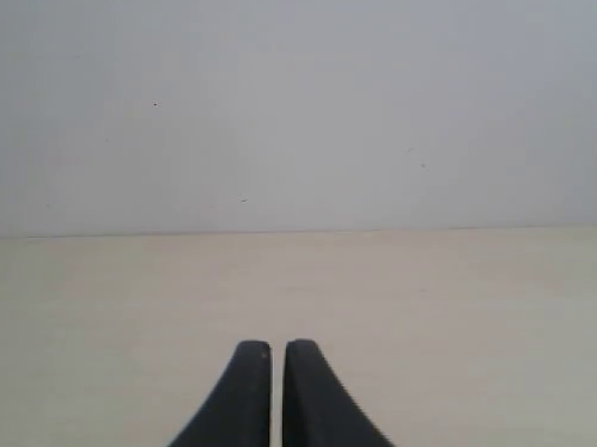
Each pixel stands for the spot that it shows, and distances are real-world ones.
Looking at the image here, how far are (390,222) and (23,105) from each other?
17.68 inches

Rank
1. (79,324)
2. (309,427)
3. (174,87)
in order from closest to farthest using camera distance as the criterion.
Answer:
(309,427) < (79,324) < (174,87)

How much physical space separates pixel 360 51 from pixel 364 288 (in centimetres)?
24.8

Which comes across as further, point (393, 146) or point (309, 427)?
point (393, 146)

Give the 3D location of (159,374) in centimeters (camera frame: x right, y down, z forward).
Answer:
(-11.2, 12.2, 47.3)

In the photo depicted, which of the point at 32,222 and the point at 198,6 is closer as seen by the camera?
the point at 198,6

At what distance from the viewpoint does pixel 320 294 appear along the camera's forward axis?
57.6 cm

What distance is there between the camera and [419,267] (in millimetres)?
623

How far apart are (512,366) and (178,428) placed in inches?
10.24

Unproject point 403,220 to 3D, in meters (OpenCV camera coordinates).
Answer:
(0.125, -0.004, 0.710)

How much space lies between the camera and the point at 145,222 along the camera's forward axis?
0.730 metres

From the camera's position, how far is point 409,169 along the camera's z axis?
0.681m

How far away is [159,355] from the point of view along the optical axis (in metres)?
0.496

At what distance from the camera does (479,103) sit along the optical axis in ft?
2.113

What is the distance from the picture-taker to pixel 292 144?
0.673 meters

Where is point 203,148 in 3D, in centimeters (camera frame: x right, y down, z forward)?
(-11.0, -8.7, 68.2)

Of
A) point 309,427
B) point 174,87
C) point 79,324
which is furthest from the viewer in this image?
point 174,87

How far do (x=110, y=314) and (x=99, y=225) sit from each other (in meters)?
0.212

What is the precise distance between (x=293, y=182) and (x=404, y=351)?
272mm

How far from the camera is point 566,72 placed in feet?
2.056

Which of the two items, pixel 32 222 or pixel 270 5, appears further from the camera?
pixel 32 222

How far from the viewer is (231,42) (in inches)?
24.59

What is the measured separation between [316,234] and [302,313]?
6.79 inches
